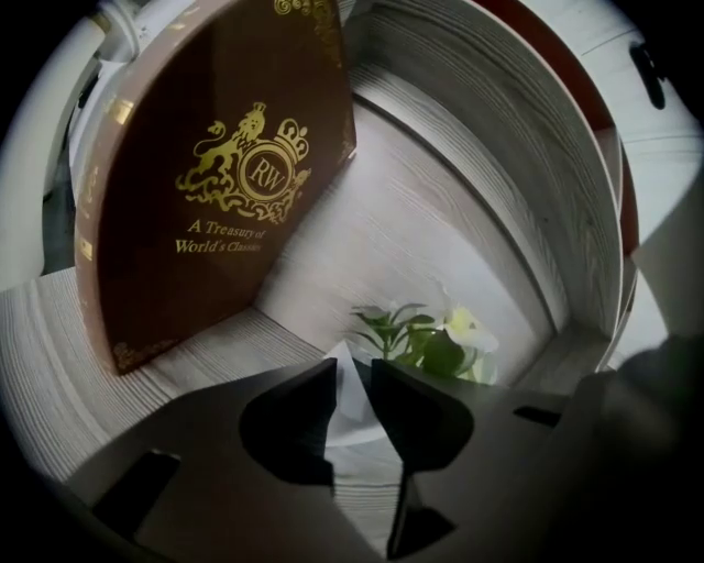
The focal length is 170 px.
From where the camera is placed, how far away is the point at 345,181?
16.0 cm

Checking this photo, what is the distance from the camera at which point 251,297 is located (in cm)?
17.4

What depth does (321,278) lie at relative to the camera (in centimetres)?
18.6

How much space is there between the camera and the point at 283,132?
0.217 ft

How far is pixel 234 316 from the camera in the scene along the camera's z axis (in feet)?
0.516

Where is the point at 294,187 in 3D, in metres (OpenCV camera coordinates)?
(-0.045, -0.071, 0.112)

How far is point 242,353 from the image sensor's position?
130 mm

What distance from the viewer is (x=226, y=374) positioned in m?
0.106

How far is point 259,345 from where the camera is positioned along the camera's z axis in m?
0.152

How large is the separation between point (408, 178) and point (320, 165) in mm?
97

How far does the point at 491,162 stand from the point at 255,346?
33.3cm

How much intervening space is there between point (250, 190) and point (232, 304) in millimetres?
115

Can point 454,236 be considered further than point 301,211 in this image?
Yes

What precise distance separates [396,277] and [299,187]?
13.6 centimetres

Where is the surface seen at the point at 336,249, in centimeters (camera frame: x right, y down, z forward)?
(-1.9, -3.4, 17.8)

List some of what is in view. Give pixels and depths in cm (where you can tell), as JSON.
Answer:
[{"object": "blooms", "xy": [461, 331]}, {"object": "pot", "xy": [350, 386]}, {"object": "brown hardback book", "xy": [221, 176], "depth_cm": 5.6}]

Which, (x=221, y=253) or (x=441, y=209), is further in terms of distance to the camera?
(x=441, y=209)

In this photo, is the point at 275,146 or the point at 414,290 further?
the point at 414,290
